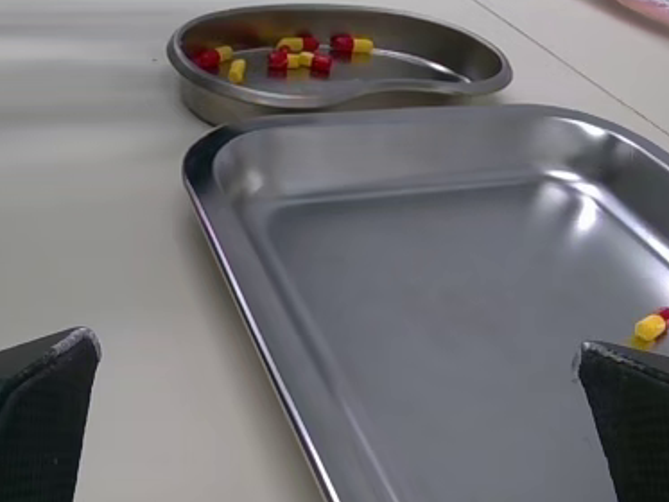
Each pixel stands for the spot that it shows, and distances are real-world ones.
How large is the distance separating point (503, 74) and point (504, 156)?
6.6cm

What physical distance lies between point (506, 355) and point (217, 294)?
9.6 centimetres

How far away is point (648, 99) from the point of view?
17.45 inches

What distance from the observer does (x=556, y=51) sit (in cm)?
48.9

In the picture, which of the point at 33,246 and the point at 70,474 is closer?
the point at 70,474

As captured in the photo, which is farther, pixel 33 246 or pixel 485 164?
pixel 485 164

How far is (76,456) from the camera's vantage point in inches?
3.39

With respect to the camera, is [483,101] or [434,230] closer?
[434,230]

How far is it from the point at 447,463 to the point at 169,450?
74mm

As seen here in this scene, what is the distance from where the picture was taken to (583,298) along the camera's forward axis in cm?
26.1

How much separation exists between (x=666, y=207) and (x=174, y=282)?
21.2 centimetres

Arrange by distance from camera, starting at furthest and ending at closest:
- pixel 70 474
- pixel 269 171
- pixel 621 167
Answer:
pixel 621 167 > pixel 269 171 > pixel 70 474

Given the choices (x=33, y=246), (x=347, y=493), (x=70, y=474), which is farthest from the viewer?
(x=33, y=246)

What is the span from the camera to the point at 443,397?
206mm

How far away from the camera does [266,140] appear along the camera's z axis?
28.3 cm

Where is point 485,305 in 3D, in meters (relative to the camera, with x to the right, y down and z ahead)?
(0.052, 0.019, 0.247)

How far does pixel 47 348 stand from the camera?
8.3 centimetres

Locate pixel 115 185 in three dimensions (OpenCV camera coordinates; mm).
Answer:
(-86, -25, 271)

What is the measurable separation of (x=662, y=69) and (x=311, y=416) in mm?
434

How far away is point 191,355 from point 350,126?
5.34 inches

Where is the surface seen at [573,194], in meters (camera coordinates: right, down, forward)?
(0.107, -0.025, 0.325)

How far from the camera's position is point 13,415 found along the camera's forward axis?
6.7 cm

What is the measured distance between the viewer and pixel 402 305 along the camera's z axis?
23.8cm
